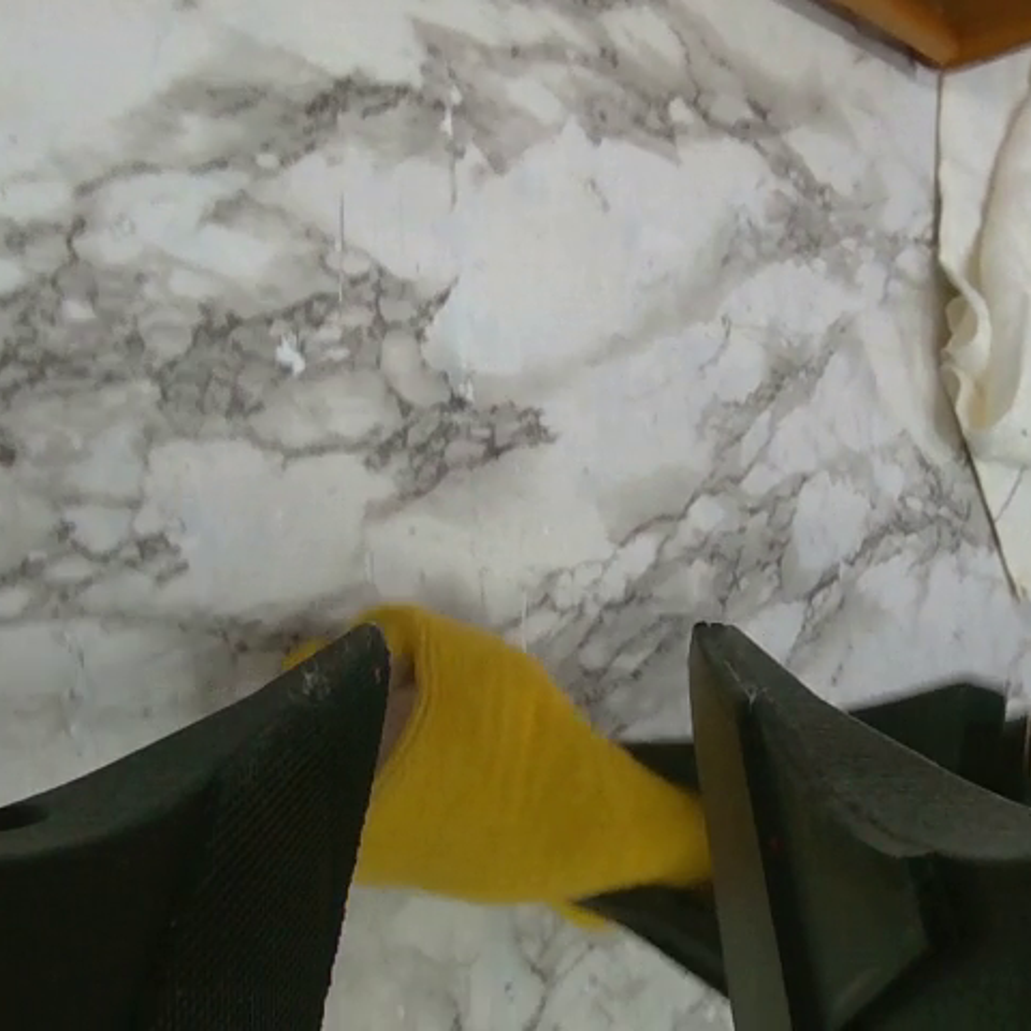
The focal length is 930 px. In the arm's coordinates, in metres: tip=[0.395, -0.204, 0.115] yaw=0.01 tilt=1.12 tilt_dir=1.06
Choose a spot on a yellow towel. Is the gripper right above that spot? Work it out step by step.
Yellow towel: pixel (518, 815)
Going straight down, the gripper lands at: (236, 611)
Gap right in the picture ≈ 0.038 m
Gap up in the picture ≈ -0.044 m
Picture right, in the arm's axes = (cos(yaw), sin(yaw)) = (cos(0.01), sin(0.01)) = (1.000, 0.010)
Picture up, in the arm's axes = (-sin(yaw), cos(yaw)) = (-0.010, 1.000)
Move = gap right × picture right + gap up × picture up = 0.038 × (1.000, 0.010) + (-0.044) × (-0.010, 1.000) = (0.038, -0.044) m
Goal = tip + move = (0.395, -0.204) + (0.038, -0.044) = (0.433, -0.248) m
Length of the move = √(0.038² + (-0.044)²) = 0.058 m
Lined up (within 0.02 m)? 0.058 ≥ 0.02, so no
